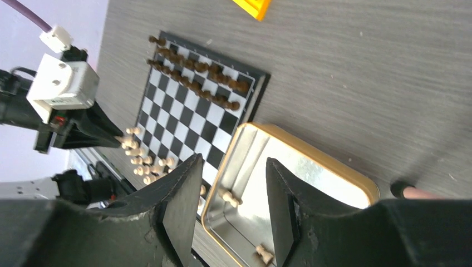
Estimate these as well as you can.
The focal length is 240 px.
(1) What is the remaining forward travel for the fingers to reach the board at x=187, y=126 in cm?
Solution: 21.2
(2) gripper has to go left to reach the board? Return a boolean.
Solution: True
